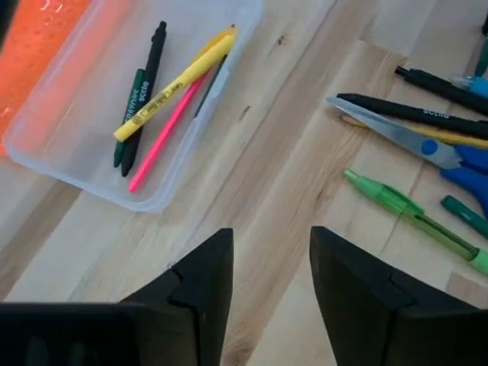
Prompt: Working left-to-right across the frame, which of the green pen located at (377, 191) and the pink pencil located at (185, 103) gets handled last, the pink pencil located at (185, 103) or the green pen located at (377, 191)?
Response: The green pen

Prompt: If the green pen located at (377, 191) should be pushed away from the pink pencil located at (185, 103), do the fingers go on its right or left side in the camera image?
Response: Left

